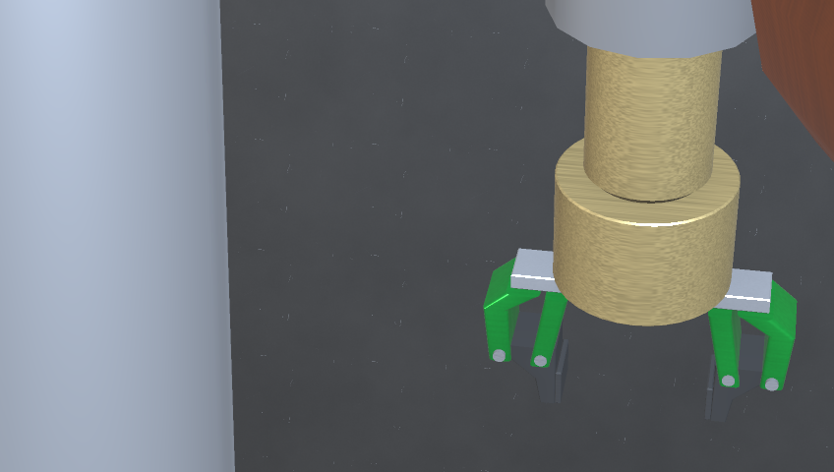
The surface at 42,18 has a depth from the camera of 11.6 in.
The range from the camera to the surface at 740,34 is 21.2 in.
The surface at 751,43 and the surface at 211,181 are 23.1 in apart.
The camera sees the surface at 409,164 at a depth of 36.1 in.
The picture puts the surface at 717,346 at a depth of 24.3 in.
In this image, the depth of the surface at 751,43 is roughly 34.5 in.
